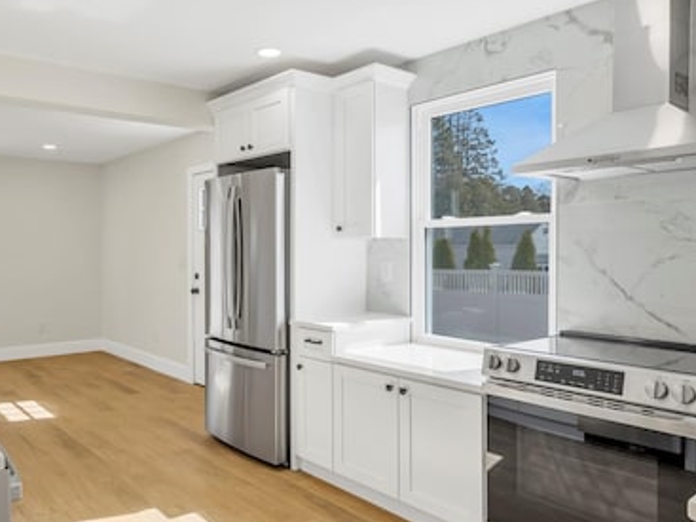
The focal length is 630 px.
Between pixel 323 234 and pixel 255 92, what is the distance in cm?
102

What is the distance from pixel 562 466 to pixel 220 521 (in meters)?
1.62

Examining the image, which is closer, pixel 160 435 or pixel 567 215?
pixel 567 215

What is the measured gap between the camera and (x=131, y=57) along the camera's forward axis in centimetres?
371

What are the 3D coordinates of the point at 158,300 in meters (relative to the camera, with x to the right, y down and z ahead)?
(-2.09, 0.44, 6.72)

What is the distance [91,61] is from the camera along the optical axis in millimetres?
3743

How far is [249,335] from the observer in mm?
3953

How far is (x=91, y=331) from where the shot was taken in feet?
25.8

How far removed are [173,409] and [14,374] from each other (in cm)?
239

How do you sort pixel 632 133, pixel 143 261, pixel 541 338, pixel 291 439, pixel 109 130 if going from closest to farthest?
pixel 632 133 → pixel 541 338 → pixel 291 439 → pixel 109 130 → pixel 143 261

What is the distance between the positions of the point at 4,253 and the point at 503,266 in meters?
6.15

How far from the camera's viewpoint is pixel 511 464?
264 centimetres

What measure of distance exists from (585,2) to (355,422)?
233cm

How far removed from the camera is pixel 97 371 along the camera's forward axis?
6623 millimetres

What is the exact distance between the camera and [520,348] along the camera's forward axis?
8.92 ft

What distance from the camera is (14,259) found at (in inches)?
285

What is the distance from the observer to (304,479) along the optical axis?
3677 millimetres

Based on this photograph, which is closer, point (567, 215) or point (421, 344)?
point (567, 215)

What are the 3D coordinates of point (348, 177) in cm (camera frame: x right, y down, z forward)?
(-1, -51, 393)

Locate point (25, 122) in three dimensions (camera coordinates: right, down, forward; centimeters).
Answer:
(-288, -124, 538)

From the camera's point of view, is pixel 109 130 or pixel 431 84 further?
pixel 109 130

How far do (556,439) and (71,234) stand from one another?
6850 mm

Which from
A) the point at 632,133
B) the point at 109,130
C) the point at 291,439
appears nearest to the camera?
the point at 632,133
